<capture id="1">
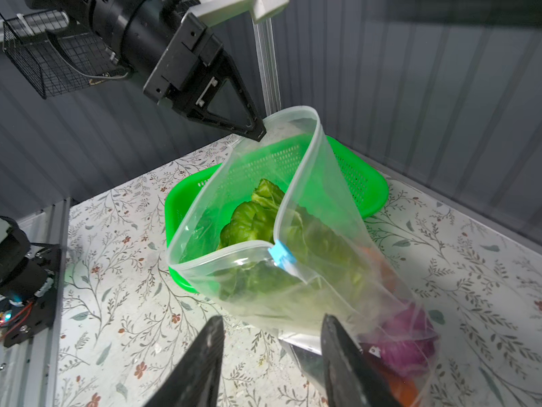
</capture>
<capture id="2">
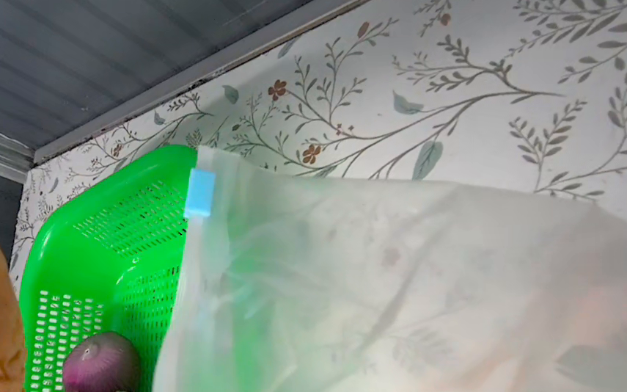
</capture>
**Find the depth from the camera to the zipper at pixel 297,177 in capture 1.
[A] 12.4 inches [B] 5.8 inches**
B

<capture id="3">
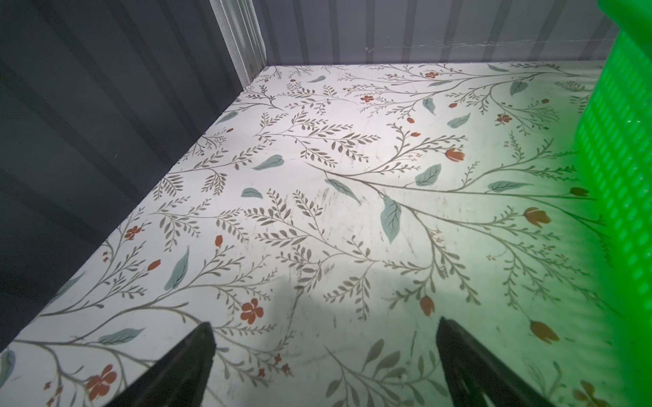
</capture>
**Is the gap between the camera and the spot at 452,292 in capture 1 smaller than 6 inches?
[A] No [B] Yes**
A

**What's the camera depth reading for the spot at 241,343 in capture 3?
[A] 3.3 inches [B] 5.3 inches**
B

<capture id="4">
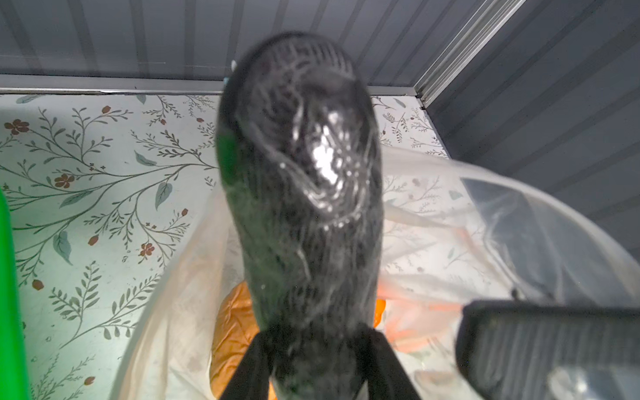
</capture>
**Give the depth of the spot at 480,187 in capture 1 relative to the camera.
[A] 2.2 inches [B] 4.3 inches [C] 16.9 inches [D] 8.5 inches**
C

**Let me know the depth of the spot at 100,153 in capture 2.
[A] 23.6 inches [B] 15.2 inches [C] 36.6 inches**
A

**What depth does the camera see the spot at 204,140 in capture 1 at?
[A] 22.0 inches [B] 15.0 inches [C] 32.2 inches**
C

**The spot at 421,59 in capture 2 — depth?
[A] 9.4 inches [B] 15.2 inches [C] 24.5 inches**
B

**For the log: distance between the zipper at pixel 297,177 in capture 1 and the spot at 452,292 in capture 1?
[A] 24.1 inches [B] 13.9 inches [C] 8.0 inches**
B

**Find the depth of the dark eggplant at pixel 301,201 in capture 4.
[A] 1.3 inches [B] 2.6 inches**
B

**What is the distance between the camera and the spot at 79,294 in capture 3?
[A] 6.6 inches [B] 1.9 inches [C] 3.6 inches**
A

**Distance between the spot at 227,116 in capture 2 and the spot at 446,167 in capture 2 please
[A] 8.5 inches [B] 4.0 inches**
A

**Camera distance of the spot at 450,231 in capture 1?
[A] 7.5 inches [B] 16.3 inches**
B

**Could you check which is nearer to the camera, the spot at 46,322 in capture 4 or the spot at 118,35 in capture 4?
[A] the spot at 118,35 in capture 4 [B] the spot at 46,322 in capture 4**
B

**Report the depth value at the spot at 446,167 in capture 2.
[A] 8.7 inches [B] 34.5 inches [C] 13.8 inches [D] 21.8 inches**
C

